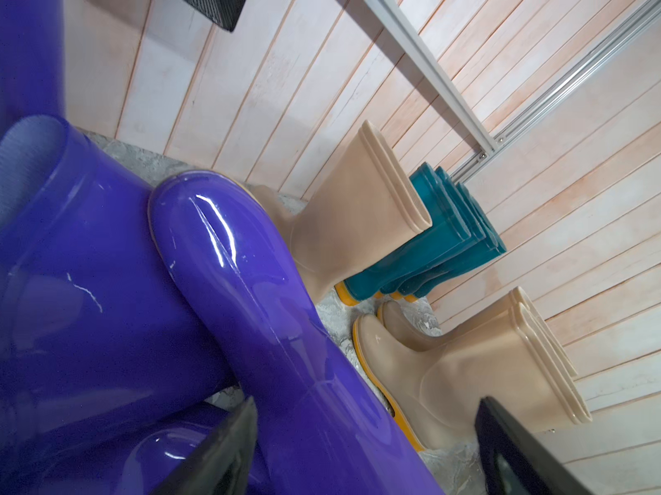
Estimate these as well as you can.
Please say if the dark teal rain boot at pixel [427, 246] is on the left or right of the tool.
right
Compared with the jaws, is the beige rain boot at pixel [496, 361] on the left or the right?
right
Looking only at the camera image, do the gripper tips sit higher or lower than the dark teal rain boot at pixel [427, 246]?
lower
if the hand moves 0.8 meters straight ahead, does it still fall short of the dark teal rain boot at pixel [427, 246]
no
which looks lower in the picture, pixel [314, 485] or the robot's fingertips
pixel [314, 485]
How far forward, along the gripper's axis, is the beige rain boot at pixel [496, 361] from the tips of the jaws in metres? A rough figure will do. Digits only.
0.22
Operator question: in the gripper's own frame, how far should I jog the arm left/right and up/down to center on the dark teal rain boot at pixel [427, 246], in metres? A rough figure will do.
right 0.10; down 0.11
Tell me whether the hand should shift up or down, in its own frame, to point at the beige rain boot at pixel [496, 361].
down
